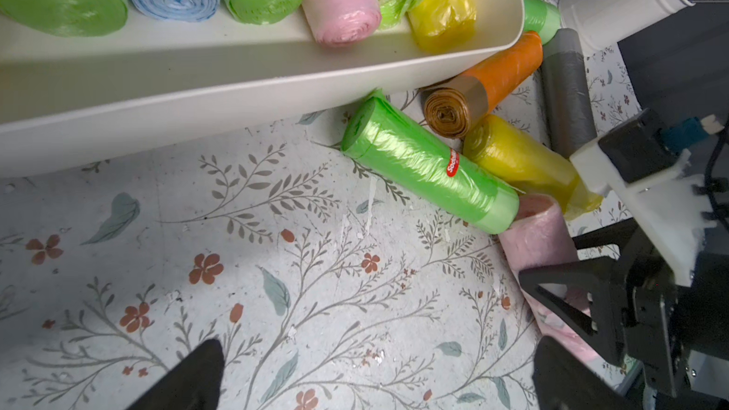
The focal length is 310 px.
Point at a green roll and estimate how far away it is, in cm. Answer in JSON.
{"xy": [387, 142], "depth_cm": 20.3}
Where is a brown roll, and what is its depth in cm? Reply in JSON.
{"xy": [461, 99], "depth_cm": 24.3}
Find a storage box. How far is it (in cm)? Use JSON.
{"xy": [57, 130], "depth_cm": 10.4}
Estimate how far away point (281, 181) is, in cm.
20.6
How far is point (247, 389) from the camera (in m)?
0.175
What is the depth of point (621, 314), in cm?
18.3
